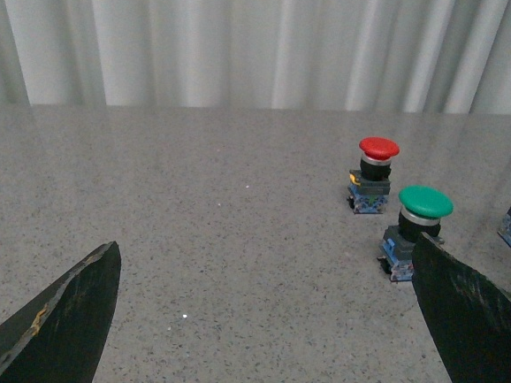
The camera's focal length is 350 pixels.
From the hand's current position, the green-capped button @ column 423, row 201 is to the right.
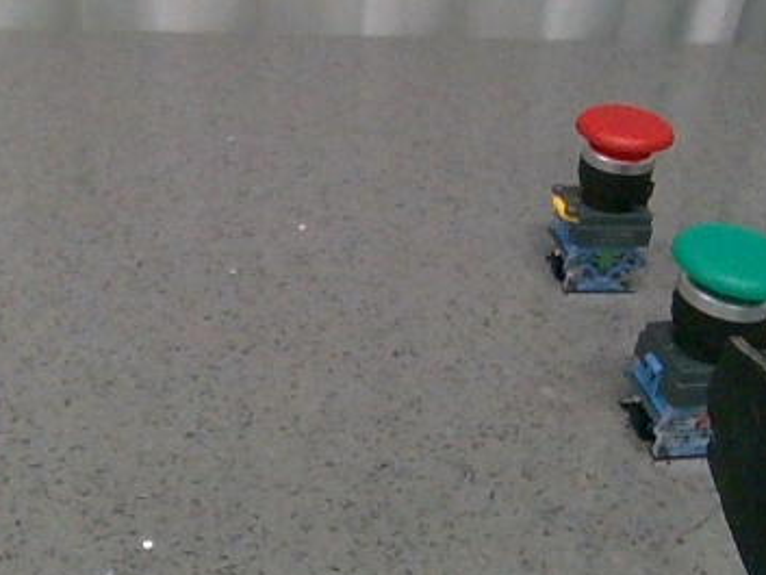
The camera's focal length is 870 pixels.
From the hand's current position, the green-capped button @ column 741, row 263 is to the right.
